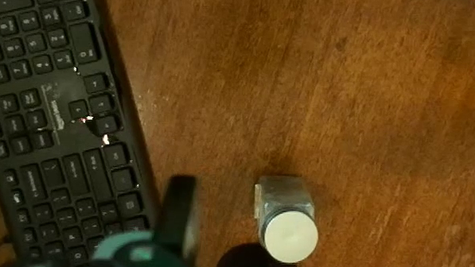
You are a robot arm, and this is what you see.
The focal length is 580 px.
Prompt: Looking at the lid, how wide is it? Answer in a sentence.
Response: I'd say 4.3 centimetres.

